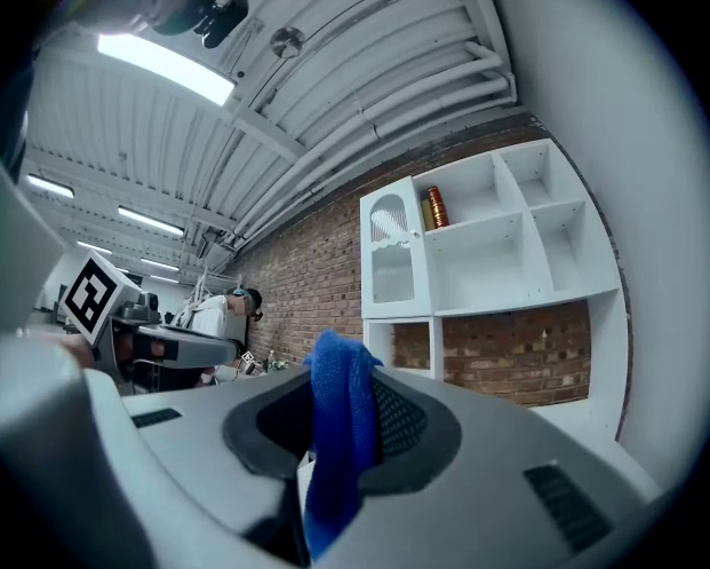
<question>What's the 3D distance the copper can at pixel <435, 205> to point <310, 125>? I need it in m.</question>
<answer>Straight line: 1.43 m.</answer>
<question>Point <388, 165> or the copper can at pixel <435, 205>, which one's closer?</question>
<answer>The copper can at pixel <435, 205>, by the look of it.</answer>
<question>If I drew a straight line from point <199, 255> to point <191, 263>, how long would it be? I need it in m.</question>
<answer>Just about 0.99 m.</answer>
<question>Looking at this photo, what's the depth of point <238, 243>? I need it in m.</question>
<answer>Somewhere near 2.56 m.</answer>
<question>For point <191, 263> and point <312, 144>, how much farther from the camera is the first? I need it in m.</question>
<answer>That's about 2.14 m.</answer>
